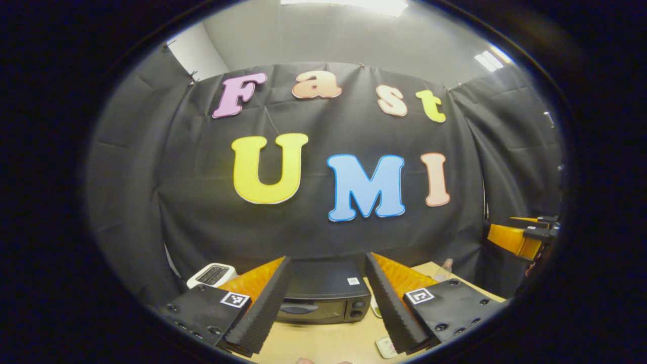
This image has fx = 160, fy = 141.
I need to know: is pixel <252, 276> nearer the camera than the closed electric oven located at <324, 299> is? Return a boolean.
True
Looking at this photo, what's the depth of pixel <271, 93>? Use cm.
67.2cm.
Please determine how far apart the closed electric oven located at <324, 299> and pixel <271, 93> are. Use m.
0.980m.
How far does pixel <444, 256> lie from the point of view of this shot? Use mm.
691mm.
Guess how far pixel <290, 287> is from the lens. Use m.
0.375m.
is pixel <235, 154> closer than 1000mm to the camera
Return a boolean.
True
